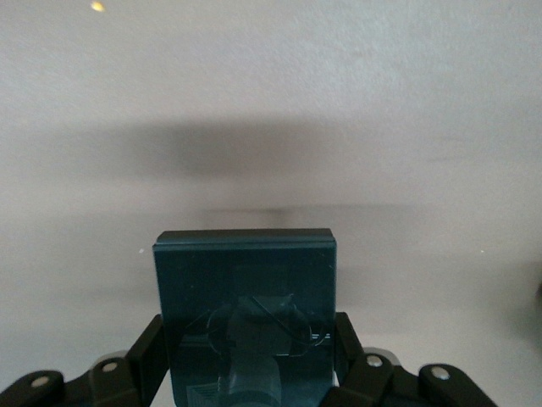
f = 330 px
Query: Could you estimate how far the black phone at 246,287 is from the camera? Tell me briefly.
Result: 13.5 cm, roughly.
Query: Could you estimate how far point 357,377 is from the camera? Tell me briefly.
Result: 10.1 cm, roughly.
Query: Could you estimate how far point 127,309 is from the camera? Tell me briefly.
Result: 21.6 cm, roughly.
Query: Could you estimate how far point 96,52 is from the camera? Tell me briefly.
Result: 16.9 cm, roughly.
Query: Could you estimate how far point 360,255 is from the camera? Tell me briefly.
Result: 19.5 cm, roughly.
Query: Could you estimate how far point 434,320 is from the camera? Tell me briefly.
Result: 20.5 cm, roughly.
